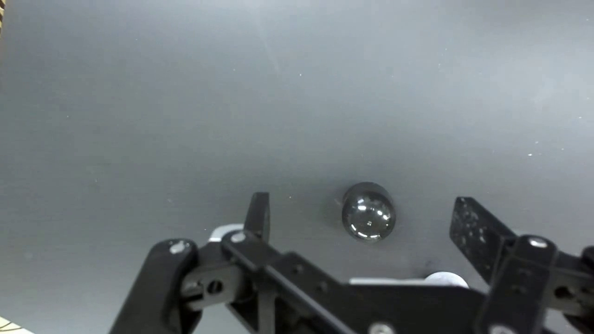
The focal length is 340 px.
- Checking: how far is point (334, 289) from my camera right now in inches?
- 3.3 in.
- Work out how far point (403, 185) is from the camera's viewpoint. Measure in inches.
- 14.1 in.
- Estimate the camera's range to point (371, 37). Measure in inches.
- 13.1 in.
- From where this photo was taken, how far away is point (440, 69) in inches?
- 13.0 in.
